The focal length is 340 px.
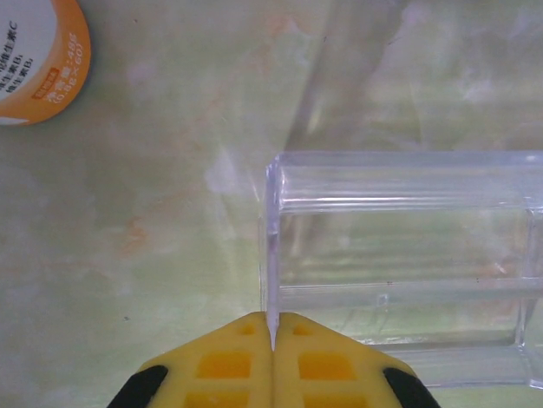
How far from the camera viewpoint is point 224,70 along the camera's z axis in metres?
0.119

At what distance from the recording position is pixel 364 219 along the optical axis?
129 mm

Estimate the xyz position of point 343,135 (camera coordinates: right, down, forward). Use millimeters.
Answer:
(26, -25, 124)

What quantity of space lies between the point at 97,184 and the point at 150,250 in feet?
0.101

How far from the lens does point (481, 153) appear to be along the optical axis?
127mm

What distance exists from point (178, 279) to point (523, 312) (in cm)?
14.0

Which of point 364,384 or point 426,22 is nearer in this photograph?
point 364,384

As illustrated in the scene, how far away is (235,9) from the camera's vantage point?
0.116 metres

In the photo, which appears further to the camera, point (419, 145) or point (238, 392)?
point (419, 145)

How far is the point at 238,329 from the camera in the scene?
0.264 ft

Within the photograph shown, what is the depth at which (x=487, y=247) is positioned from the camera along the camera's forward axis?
0.133 m

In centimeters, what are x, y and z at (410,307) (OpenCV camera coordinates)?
(5.6, 4.2, 13.6)

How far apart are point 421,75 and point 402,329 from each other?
0.322 feet

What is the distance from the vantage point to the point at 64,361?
134 mm

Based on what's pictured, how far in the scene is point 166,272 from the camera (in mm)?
130

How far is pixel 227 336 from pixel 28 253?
97 millimetres
